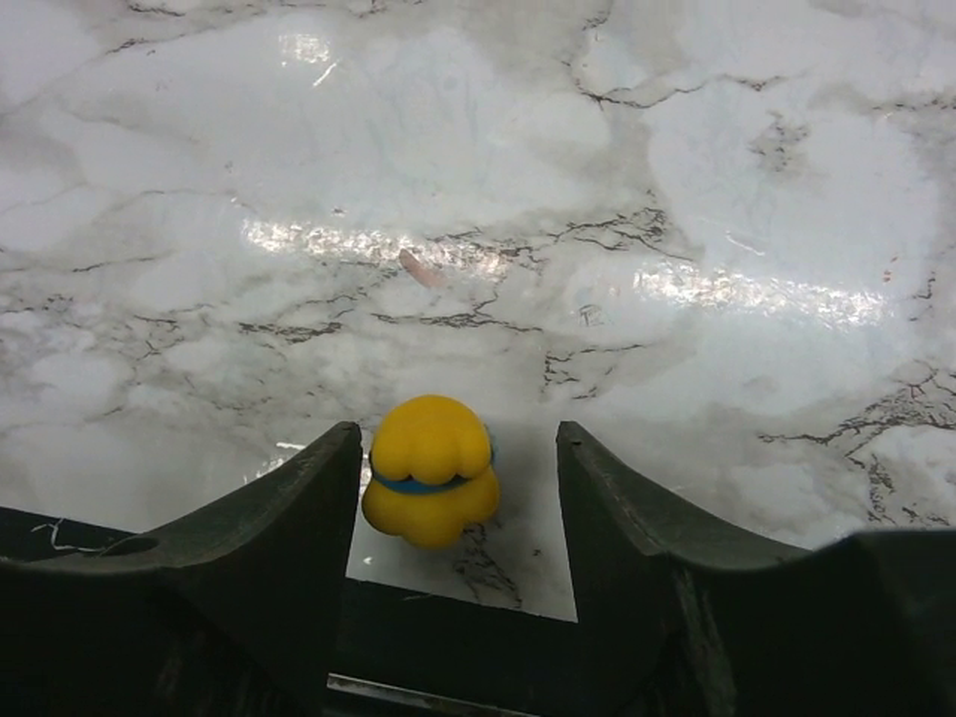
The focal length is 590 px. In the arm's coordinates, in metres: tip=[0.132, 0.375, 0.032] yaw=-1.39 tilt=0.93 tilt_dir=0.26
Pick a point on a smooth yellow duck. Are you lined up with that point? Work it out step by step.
Smooth yellow duck: at (433, 486)
Spot straight below the gripper: (458, 439)
Offset right in the picture: about -0.001 m
Offset up in the picture: about -0.007 m
Picture right, in the arm's axes = (cos(yaw), sin(yaw)) = (cos(-1.39), sin(-1.39)) = (0.180, -0.984)
Picture up, in the arm's axes = (-sin(yaw), cos(yaw)) = (0.984, 0.180)
Move = offset right * picture right + offset up * picture up = -0.001 * (0.180, -0.984) + (-0.007) * (0.984, 0.180) = (-0.007, 0.000) m
Goal = tip + move = (0.132, 0.375) + (-0.007, 0.000) = (0.125, 0.375) m
Length of the move = sqrt((-0.007)^2 + 0.000^2) = 0.007 m
Lined up (within 0.02 m)? 0.007 < 0.02, so yes
